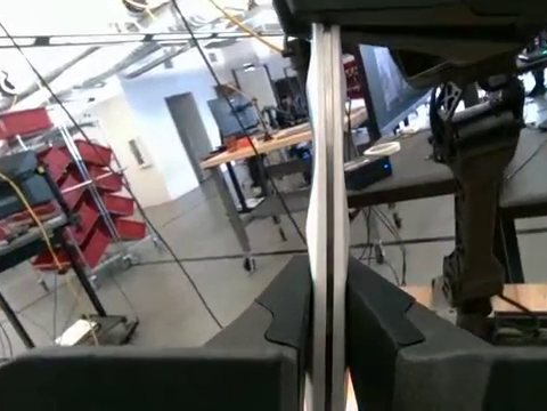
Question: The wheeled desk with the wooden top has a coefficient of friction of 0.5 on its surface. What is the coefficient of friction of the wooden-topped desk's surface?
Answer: The coefficient of friction of the desk's surface is 0.5.

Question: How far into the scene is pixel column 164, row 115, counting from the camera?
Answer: 5.5 meters.

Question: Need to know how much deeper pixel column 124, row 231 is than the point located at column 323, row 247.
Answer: 4.2 meters.

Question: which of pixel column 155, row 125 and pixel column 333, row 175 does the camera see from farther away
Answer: Pixel column 155, row 125.

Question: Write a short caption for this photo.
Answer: A tilted view from a robot gripper shows a workshop with desks, cables and a rack of red bins.

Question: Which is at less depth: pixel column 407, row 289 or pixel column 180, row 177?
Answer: Pixel column 407, row 289.

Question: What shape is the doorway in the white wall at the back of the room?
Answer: The doorway is a tall rectangle.

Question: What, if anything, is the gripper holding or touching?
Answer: A pale, narrow upright strip-like object, it seems

